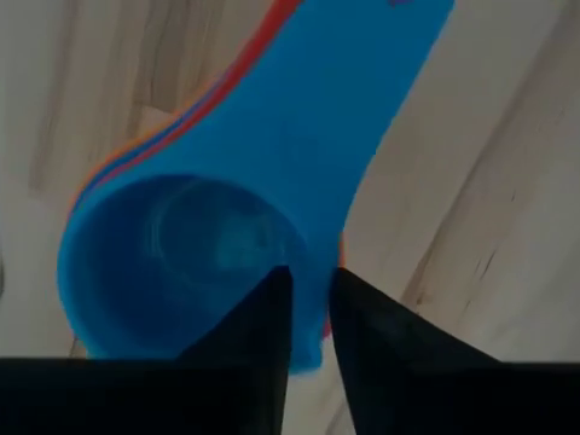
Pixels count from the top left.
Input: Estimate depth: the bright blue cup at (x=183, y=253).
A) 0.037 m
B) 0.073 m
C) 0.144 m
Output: C)
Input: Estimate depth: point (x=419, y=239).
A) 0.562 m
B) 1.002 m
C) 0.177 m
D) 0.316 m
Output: C)
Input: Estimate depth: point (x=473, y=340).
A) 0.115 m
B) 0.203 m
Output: B)
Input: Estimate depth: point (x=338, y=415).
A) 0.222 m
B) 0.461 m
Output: A)
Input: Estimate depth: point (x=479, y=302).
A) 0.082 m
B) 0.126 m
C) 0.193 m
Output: C)
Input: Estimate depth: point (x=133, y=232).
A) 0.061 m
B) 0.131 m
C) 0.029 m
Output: B)
